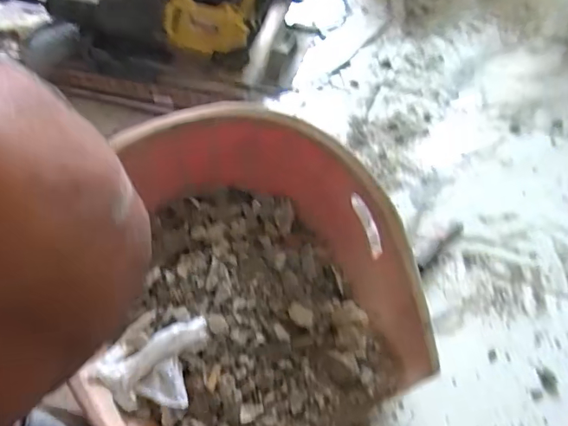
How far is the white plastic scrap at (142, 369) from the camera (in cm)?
54.9
